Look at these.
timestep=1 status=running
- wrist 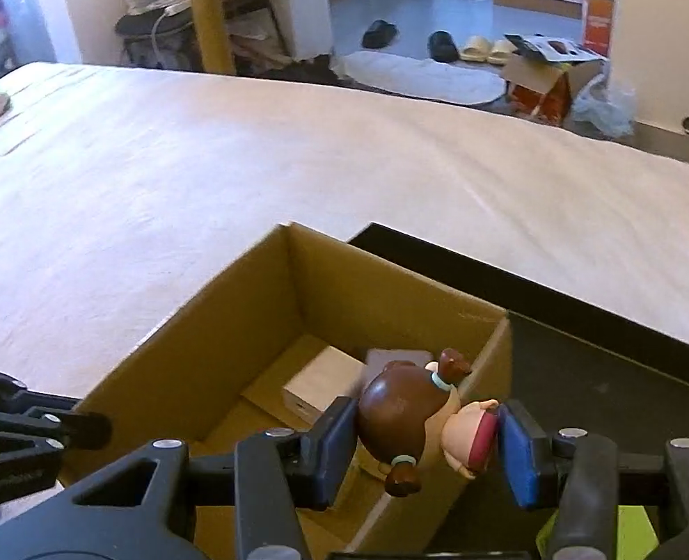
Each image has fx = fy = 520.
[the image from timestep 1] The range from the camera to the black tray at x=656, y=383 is 0.309 meters.
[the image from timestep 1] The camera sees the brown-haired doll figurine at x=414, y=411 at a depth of 0.132 meters.
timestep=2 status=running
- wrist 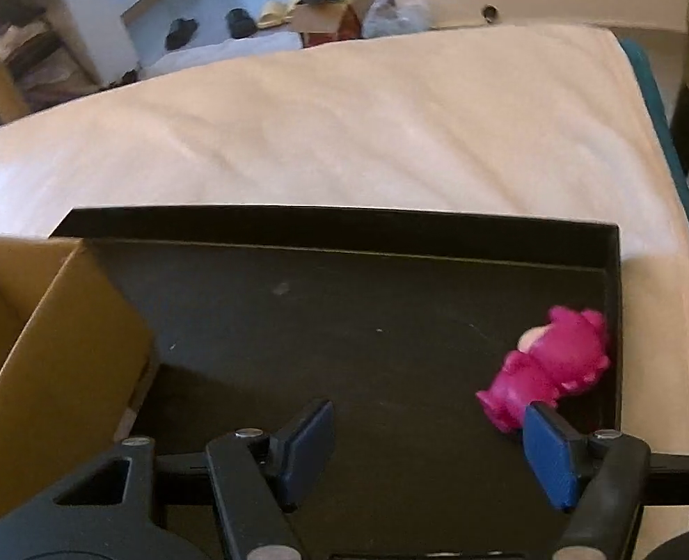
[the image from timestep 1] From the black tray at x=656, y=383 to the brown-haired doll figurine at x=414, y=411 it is 0.268 meters.
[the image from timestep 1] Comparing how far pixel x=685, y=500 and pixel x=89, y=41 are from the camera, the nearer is pixel x=685, y=500.
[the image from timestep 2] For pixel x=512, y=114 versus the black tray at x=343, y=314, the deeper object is pixel x=512, y=114.
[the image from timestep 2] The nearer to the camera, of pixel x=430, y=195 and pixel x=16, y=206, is pixel x=430, y=195.
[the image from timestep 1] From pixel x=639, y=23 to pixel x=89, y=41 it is 1.785 meters.
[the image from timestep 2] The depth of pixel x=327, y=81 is 0.477 meters.
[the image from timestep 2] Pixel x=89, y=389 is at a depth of 0.235 meters.
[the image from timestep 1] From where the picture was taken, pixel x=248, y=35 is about 1.735 meters away.
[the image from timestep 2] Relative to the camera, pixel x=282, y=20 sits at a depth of 1.806 meters.
